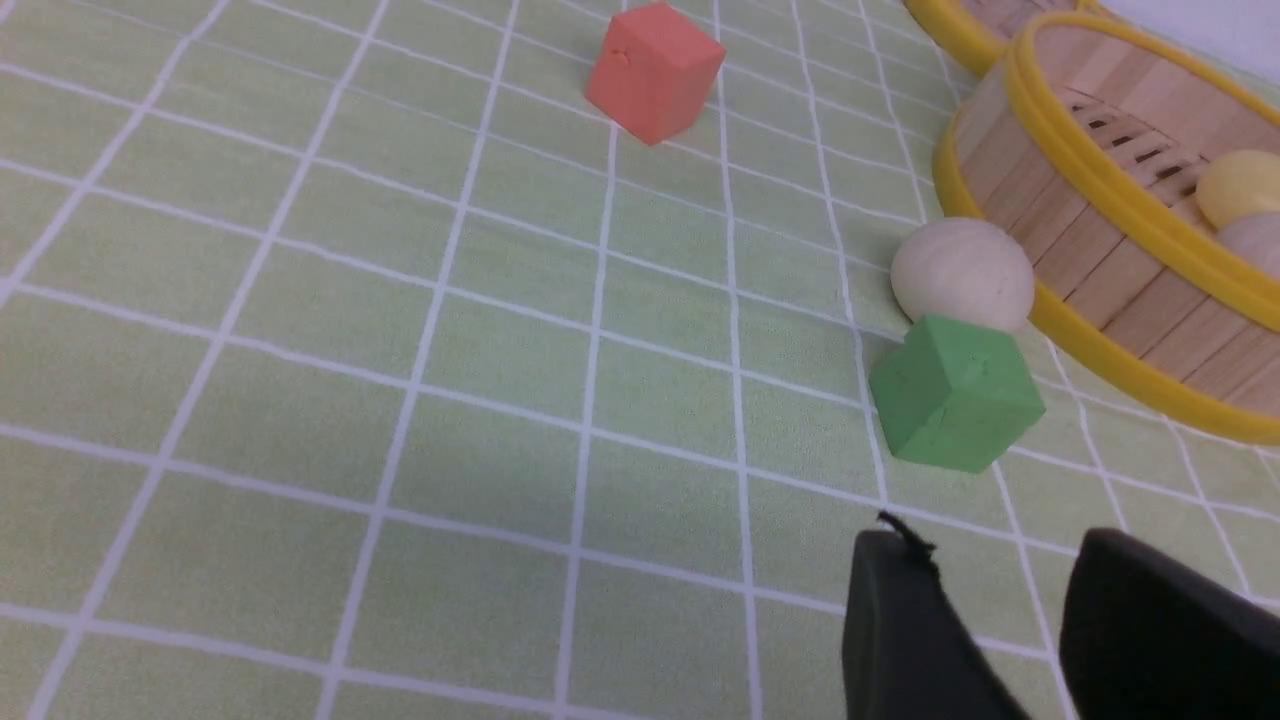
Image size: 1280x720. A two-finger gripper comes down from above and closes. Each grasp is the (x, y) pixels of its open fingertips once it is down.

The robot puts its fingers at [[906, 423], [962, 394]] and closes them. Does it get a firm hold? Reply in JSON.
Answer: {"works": false, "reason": "too_narrow"}

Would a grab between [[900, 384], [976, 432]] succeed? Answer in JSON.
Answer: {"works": false, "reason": "too_narrow"}

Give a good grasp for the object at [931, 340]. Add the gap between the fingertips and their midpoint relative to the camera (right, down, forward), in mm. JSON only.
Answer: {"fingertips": [[855, 314], [1028, 519]], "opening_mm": 88, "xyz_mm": [96, 13, 298]}

